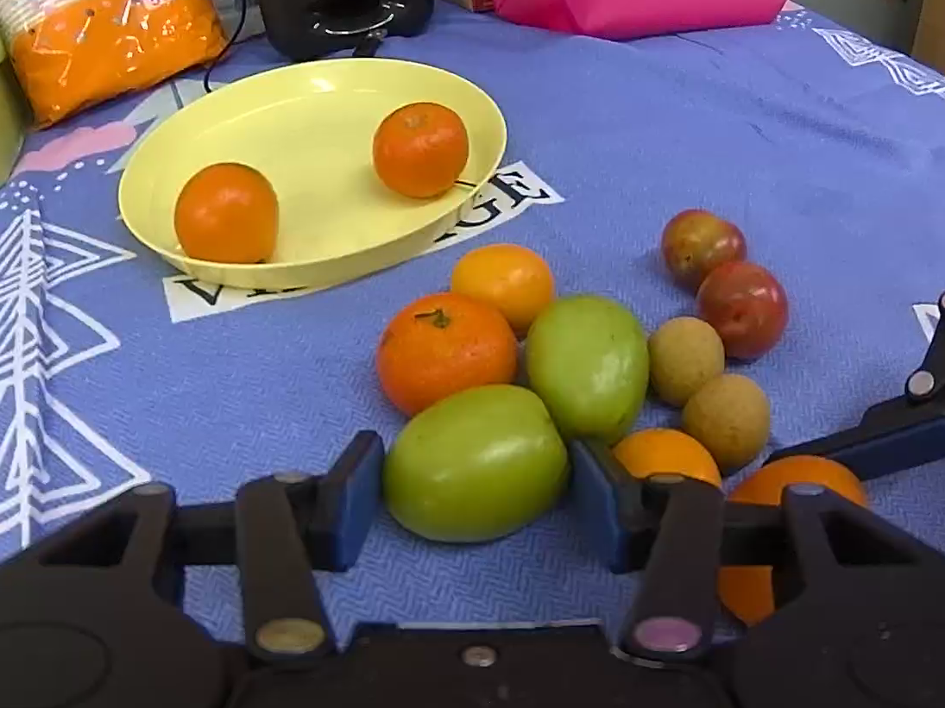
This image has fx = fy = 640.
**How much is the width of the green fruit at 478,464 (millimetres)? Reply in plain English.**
Probably around 43 mm.

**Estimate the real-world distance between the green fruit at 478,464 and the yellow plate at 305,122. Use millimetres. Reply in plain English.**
roughly 251 mm

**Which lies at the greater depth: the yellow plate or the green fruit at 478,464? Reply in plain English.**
The yellow plate is the farther one.

